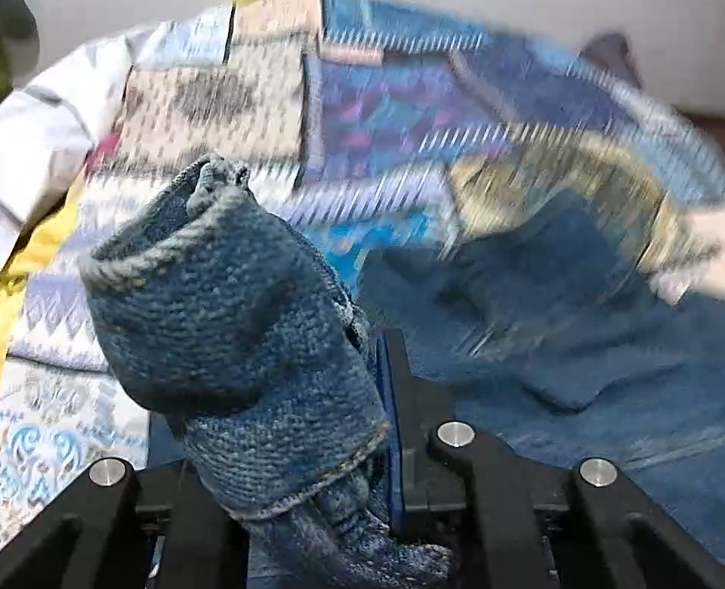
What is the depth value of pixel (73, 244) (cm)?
About 35.2 centimeters
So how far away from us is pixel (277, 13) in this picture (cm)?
About 57.8 centimeters
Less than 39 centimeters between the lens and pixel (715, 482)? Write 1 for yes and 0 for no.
1
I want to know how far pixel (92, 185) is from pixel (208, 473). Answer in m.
About 0.447 meters
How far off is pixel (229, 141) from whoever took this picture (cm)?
About 47.4 centimeters
